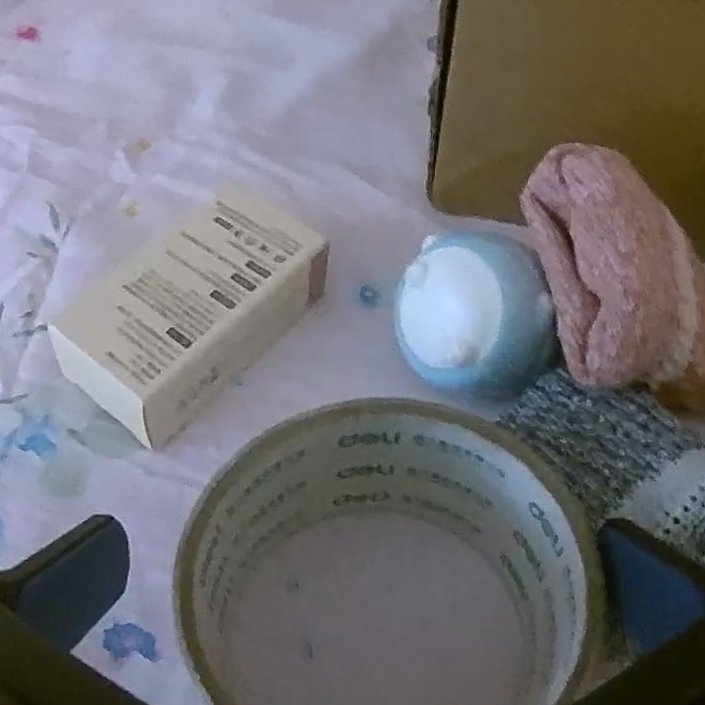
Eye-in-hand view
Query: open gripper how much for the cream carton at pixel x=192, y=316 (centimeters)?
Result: 4.8 centimeters.
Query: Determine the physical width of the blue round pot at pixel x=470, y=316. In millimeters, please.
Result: 43 millimeters.
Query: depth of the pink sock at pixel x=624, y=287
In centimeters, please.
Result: 16.7 centimeters.
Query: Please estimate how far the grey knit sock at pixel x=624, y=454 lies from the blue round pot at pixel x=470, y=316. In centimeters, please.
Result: 5.2 centimeters.
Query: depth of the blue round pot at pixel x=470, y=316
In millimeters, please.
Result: 184 millimeters.
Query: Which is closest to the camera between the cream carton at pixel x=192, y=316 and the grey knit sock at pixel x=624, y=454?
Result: The grey knit sock.
